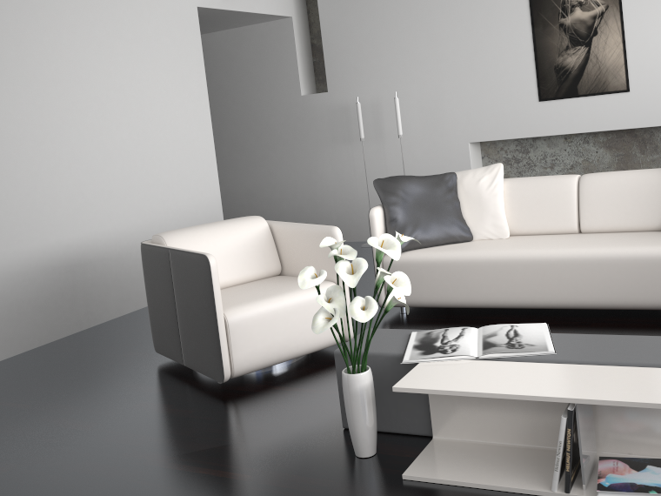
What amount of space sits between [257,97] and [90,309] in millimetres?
3249

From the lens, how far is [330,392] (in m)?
3.53

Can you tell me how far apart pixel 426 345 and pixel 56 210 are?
10.3ft

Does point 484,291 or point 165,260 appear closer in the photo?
point 165,260

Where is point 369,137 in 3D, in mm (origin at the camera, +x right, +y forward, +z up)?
(368, 7234, 1057)

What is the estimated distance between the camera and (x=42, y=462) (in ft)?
10.5

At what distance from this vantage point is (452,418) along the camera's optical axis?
281 centimetres

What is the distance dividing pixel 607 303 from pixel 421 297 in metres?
1.05

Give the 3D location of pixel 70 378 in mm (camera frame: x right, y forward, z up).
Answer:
(-1377, 4254, -684)

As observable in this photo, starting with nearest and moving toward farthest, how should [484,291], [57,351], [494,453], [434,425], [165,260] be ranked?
[494,453] → [434,425] → [165,260] → [484,291] → [57,351]

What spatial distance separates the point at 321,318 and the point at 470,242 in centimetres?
229

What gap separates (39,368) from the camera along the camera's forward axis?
14.9 feet

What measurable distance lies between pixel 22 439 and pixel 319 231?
5.42ft

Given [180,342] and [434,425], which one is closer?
[434,425]

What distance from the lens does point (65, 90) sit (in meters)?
5.15

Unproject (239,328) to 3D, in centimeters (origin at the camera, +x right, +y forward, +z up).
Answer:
(-42, 367, -37)

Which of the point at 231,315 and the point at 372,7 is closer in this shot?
the point at 231,315

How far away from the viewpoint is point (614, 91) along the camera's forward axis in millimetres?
5980

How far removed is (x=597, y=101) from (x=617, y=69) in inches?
11.9

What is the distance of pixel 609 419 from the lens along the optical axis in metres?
2.53

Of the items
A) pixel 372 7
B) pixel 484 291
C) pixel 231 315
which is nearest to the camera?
pixel 231 315

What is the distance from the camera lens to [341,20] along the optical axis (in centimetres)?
713

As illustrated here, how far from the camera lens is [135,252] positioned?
224 inches
